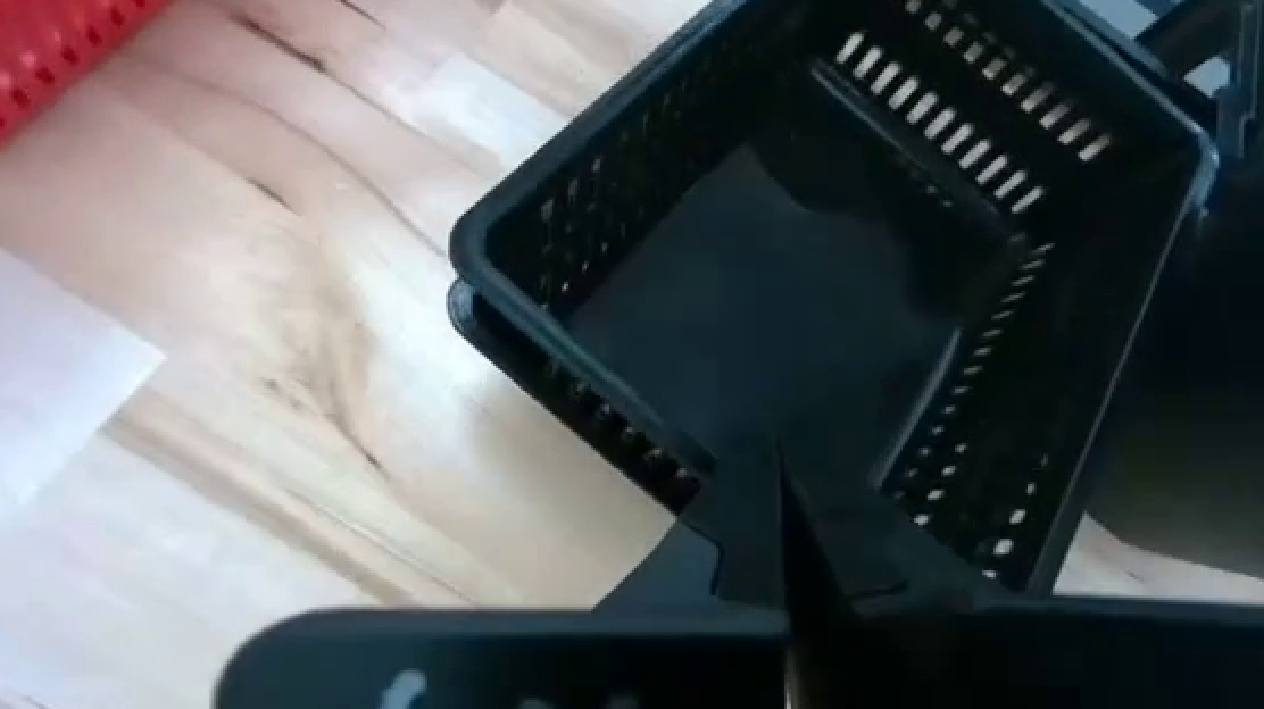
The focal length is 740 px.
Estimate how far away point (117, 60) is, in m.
0.185
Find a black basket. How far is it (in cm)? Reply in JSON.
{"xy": [826, 248], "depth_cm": 21.3}
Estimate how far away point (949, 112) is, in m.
0.215
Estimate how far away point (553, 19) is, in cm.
21.6
